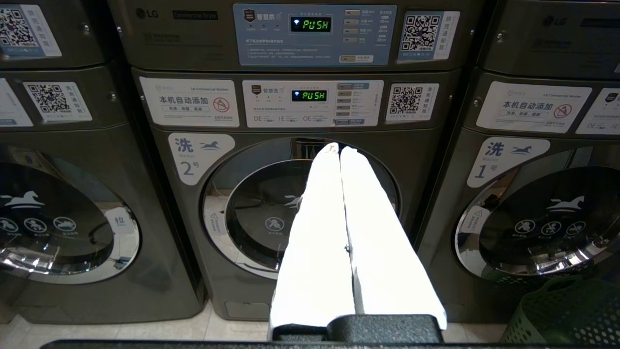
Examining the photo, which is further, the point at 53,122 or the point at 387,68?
the point at 53,122

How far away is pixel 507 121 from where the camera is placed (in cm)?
68.5

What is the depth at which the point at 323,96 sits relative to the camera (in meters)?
0.64

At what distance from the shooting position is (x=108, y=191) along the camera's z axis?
804mm

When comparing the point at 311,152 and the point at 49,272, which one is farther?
the point at 49,272

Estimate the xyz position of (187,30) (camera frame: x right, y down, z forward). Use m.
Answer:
(-0.214, -0.257, 0.553)

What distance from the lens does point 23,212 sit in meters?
0.84

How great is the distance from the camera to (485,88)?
65.8 cm

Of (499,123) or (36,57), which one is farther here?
(499,123)

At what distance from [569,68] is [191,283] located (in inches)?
47.42

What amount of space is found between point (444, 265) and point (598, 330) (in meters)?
0.64

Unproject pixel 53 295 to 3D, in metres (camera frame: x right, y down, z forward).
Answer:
(-0.868, 0.394, 1.066)

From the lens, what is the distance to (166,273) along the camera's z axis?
3.413 feet

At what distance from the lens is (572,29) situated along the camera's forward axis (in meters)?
0.56

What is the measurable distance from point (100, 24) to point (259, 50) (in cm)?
30.6

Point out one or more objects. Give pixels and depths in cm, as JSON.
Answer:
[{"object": "dark green laundry basket", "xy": [557, 315], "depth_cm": 117.2}]

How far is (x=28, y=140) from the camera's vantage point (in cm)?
69.1

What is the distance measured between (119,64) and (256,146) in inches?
12.72
